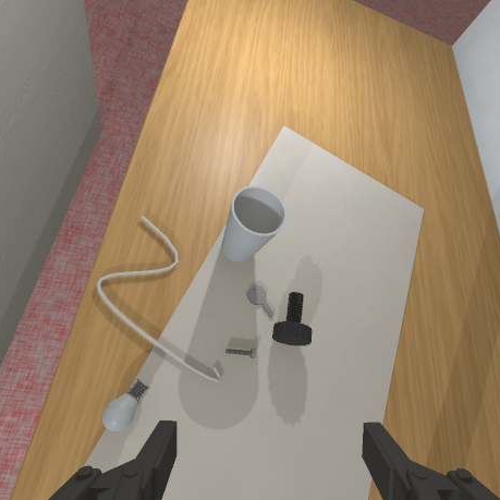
If the gripper were to line up with the bolt at (293,328), would it shift left or right?
Answer:
right
Wrist camera view: which way, up or down, to aim the gripper at the cup at (255,217)?
Answer:
up
Measure how far the bolt at (242,352) is from the gripper's fingertips. Report lengths in inches.
Answer:
around 10 inches
How far is the fingertip position from the point at (455,415)? Report lengths in inches.
Answer:
around 18 inches
